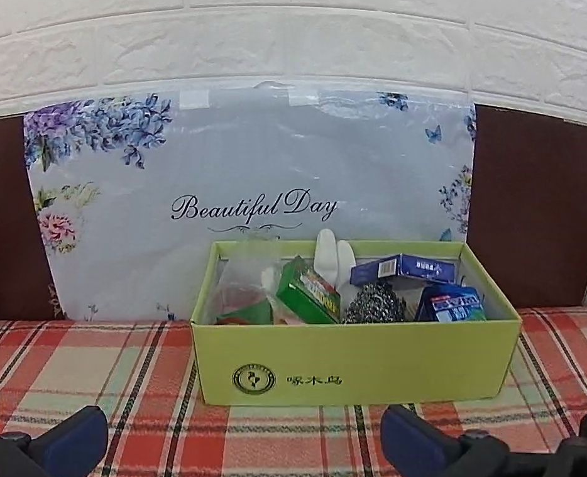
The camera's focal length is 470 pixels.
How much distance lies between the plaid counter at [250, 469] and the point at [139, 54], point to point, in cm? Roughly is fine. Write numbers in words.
Forty-one centimetres

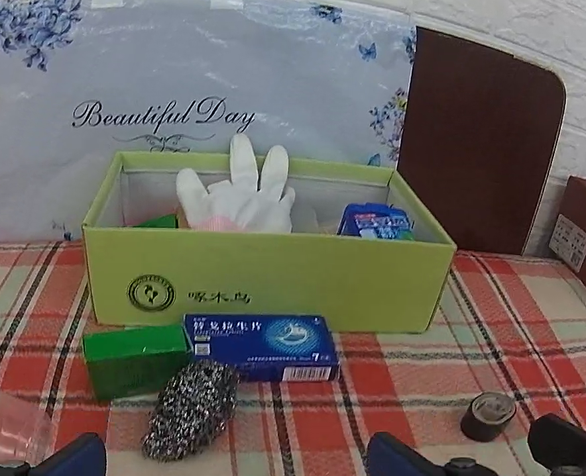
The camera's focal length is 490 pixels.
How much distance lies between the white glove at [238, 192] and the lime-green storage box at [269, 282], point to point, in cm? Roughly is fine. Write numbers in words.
Ten centimetres

